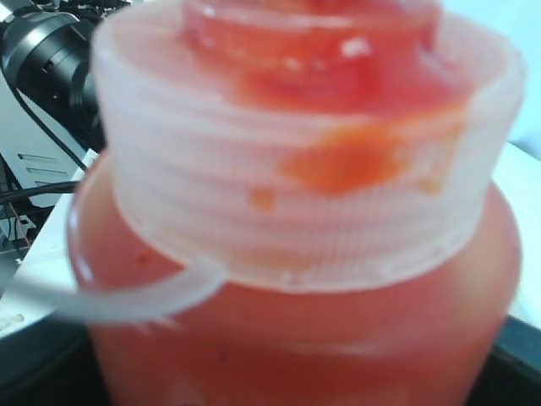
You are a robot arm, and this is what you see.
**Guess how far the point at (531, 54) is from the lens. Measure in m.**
I'd estimate 0.530 m.

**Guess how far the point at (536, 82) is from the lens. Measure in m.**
I'd estimate 0.546 m.

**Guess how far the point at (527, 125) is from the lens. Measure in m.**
I'd estimate 0.575 m.

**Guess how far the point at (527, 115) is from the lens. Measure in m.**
I'd estimate 0.570 m.

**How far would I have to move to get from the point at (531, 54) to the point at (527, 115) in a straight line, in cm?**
Looks like 8.3 cm.

